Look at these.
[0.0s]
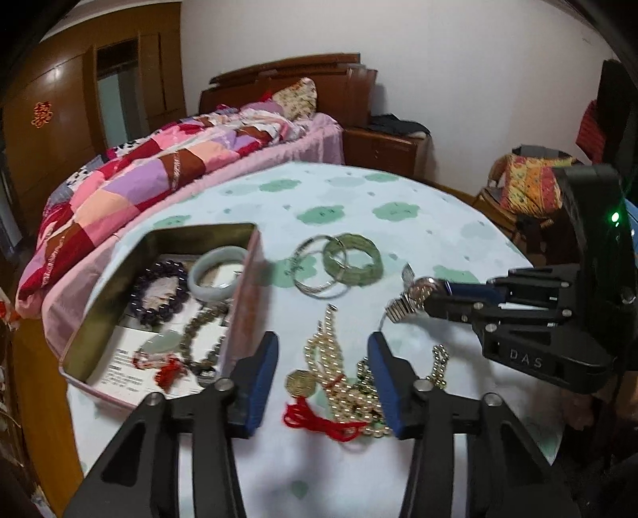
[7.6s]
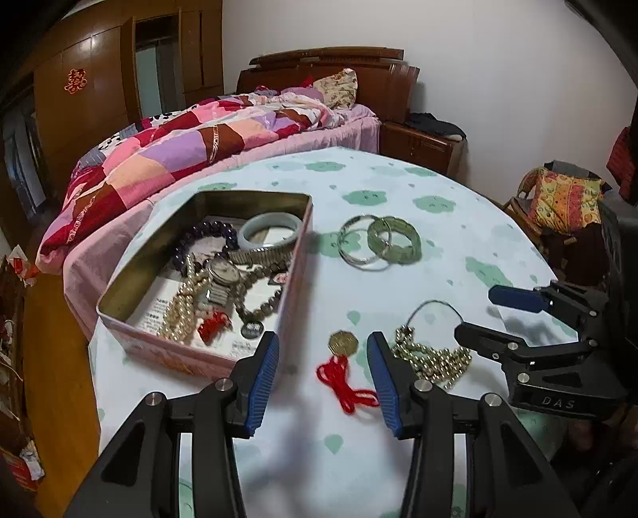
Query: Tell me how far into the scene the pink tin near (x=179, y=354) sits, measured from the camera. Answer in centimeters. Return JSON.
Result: {"result_cm": 12.8}
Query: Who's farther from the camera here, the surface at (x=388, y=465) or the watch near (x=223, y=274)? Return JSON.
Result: {"result": "watch near (x=223, y=274)"}
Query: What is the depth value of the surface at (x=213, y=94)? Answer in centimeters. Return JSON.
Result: {"result_cm": 245.2}
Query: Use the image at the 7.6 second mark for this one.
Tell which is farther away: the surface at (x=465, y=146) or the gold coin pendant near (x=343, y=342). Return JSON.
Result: {"result": "surface at (x=465, y=146)"}
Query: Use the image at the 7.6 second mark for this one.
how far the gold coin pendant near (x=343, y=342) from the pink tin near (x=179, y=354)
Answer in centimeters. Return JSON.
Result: {"result_cm": 11.8}
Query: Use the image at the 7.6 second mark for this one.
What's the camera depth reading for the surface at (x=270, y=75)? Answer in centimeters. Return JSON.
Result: {"result_cm": 180.9}
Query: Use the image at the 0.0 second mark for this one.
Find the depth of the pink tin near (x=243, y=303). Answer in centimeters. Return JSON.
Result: {"result_cm": 17.7}
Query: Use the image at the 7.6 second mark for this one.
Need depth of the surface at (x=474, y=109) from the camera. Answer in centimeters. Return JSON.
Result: {"result_cm": 118.7}
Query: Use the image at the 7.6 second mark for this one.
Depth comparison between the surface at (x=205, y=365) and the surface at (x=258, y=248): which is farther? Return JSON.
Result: {"result": "surface at (x=258, y=248)"}
